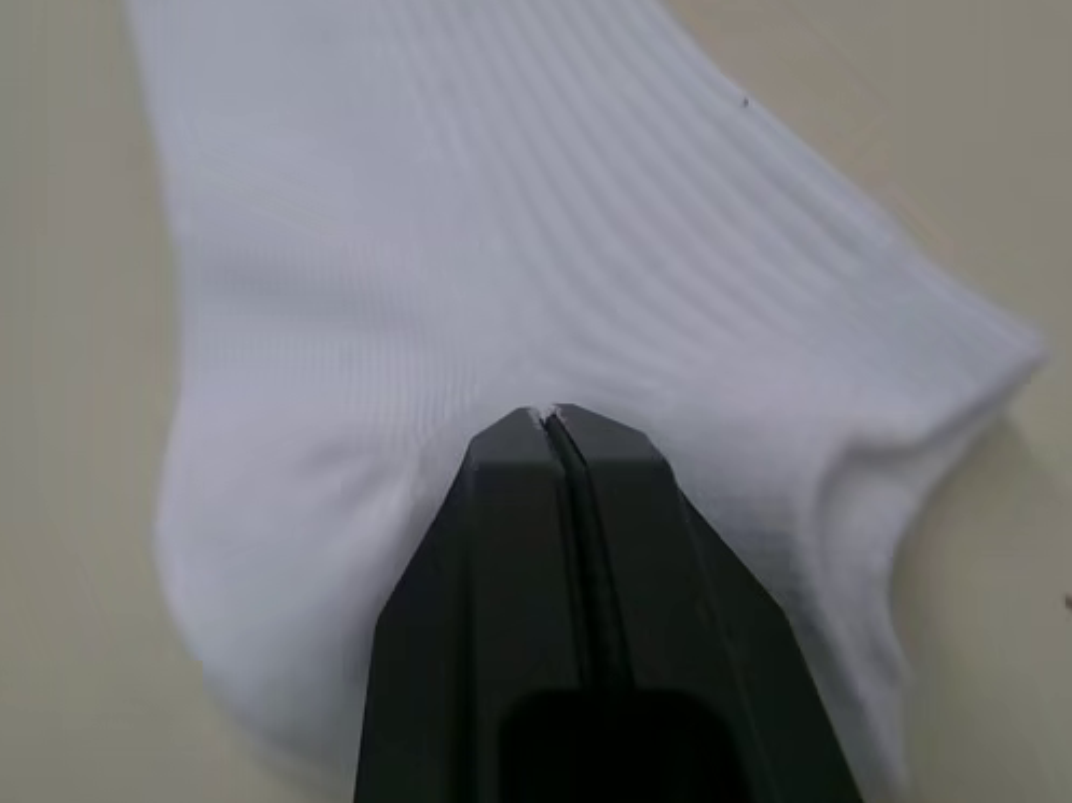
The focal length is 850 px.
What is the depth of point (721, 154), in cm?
11.6
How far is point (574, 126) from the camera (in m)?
0.12
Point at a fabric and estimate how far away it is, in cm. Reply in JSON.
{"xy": [471, 193], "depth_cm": 11.7}
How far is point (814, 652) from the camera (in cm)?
8.1
